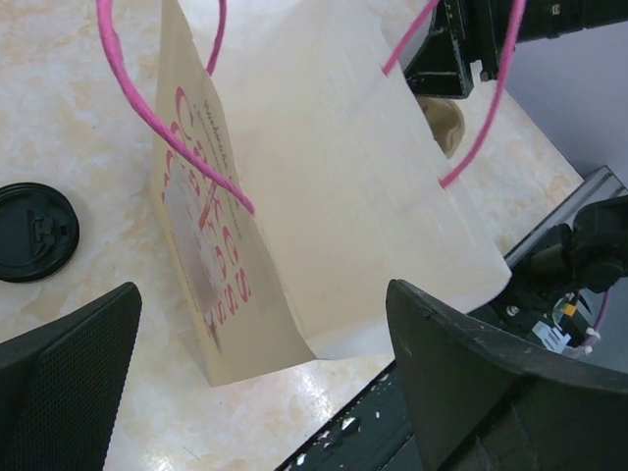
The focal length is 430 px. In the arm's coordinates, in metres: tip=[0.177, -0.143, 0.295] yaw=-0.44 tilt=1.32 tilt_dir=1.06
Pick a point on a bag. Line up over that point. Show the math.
Bag: at (251, 277)
Going straight down, the gripper lands at: (178, 381)
Error right in the image ≈ 0.010 m
Error up in the image ≈ 0.024 m
Image right, in the arm's axes = (cos(yaw), sin(yaw)) = (cos(-0.44), sin(-0.44)) = (0.905, -0.426)
Image up, in the arm's axes = (-sin(yaw), cos(yaw)) = (0.426, 0.905)
Move = error right · image right + error up · image up = 0.010 · (0.905, -0.426) + 0.024 · (0.426, 0.905) = (0.019, 0.017) m
Goal = tip + move = (0.177, -0.143) + (0.019, 0.017) = (0.196, -0.126) m
Distance to move = √(0.019² + 0.017²) = 0.025 m
Already lined up (within 0.02 m)? 0.025 ≥ 0.02, so no
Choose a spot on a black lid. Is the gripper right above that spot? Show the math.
Black lid: at (21, 226)
Going straight down, the gripper lands at: (178, 381)
Error right in the image ≈ -0.158 m
Error up in the image ≈ 0.126 m
Image right, in the arm's axes = (cos(yaw), sin(yaw)) = (cos(-0.44), sin(-0.44)) = (0.905, -0.426)
Image up, in the arm's axes = (-sin(yaw), cos(yaw)) = (0.426, 0.905)
Move = error right · image right + error up · image up = -0.158 · (0.905, -0.426) + 0.126 · (0.426, 0.905) = (-0.089, 0.181) m
Goal = tip + move = (0.177, -0.143) + (-0.089, 0.181) = (0.088, 0.038) m
Distance to move = √((-0.089)² + 0.181²) = 0.202 m
Lined up (within 0.02 m)? 0.202 ≥ 0.02, so no
